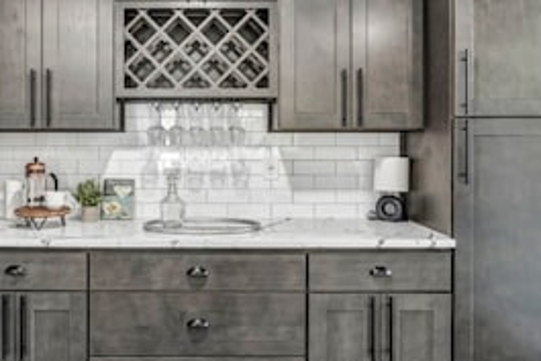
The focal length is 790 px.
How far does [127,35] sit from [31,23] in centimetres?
45

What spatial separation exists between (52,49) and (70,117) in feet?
1.08

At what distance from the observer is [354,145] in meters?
4.12

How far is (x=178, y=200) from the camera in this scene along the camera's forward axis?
392cm

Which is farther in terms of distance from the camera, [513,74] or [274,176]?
[274,176]

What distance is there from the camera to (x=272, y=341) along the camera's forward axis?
344 cm

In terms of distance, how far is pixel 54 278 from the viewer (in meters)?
3.34

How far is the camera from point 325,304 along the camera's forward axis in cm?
345

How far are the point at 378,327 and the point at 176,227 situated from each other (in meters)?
1.05

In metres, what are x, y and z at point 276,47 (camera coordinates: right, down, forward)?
(0.03, -0.63, 3.71)

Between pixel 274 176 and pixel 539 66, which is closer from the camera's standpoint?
pixel 539 66

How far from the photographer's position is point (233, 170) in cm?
408

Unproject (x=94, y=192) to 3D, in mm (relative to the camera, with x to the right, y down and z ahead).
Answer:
(-894, 61, 3941)

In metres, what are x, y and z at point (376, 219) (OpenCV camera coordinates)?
(0.53, 0.19, 4.09)

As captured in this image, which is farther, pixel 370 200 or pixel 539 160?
pixel 370 200

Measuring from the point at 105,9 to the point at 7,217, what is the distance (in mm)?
1187

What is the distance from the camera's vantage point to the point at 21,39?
3.57 metres

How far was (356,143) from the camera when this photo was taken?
4122 mm

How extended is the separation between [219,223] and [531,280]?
1451 mm

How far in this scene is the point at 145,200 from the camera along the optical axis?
4.07m

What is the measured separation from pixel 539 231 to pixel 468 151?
461 mm
